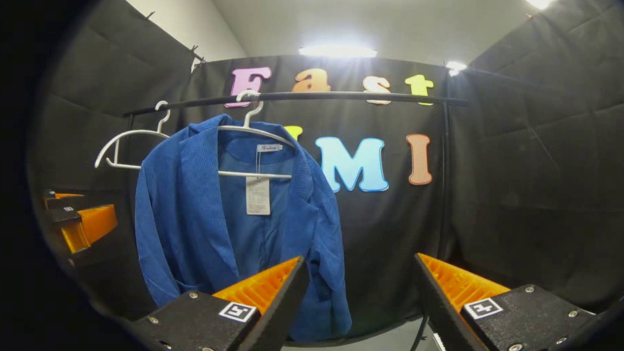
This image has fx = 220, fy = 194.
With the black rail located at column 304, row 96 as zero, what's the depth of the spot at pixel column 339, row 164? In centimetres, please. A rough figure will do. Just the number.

61

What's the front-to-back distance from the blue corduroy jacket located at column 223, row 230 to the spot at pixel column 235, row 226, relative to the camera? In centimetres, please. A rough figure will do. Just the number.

10

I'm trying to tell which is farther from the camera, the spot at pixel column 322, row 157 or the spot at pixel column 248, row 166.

spot at pixel column 322, row 157

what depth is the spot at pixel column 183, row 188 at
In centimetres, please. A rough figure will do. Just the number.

31

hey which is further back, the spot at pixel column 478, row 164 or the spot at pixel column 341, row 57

spot at pixel column 341, row 57

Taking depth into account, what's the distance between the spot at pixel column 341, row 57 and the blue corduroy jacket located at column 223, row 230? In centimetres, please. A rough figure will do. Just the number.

138

